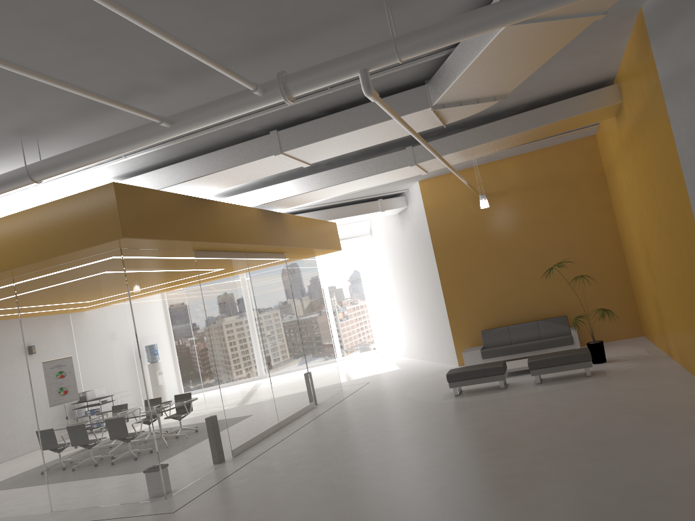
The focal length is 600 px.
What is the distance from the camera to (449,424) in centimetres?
855

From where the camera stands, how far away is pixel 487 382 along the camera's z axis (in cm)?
1036

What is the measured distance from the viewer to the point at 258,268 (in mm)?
11490

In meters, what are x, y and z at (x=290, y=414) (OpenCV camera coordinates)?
(-1.09, 2.92, 11.43)

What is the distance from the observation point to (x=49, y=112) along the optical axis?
20.3 ft

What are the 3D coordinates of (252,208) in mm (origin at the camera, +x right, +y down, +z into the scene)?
(-1688, -919, 10656)

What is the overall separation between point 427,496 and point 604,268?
9.07m

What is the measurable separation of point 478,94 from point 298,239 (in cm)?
593

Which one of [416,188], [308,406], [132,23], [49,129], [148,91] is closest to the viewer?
[132,23]

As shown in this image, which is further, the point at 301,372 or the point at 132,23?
the point at 301,372

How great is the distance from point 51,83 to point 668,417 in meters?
6.93

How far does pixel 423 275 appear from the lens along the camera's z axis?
50.4ft

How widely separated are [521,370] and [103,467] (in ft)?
25.2

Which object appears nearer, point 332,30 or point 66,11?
point 66,11

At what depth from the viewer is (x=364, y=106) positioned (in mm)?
7635

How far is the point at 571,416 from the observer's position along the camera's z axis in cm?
759

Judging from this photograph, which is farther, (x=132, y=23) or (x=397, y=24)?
(x=397, y=24)

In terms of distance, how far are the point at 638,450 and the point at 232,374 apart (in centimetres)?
615

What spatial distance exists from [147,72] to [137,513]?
5.14 meters

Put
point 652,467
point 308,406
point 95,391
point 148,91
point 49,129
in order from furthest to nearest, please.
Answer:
point 308,406
point 95,391
point 49,129
point 148,91
point 652,467

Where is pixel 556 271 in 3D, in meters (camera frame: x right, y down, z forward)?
(4.68, 0.25, 13.46)

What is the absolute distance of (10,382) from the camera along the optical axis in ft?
27.8

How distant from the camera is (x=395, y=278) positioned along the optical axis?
17966 mm
